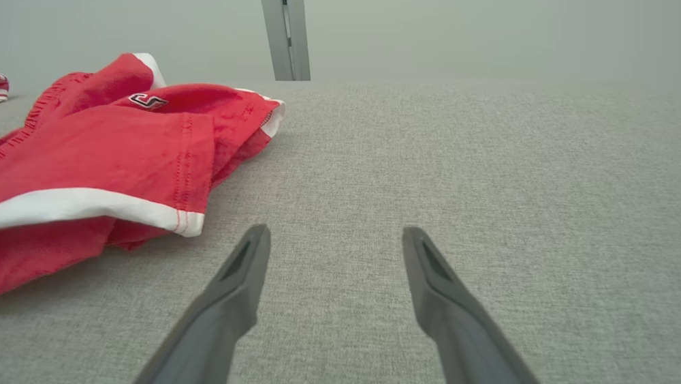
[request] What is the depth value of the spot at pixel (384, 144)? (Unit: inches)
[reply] 10.6in
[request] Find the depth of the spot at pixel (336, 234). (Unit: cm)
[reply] 19.6cm
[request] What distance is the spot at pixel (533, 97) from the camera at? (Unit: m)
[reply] 0.338m
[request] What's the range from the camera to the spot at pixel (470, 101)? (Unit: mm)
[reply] 332mm
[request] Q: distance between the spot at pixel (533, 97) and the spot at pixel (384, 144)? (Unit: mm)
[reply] 176mm
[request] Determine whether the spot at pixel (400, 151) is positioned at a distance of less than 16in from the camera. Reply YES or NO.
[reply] YES
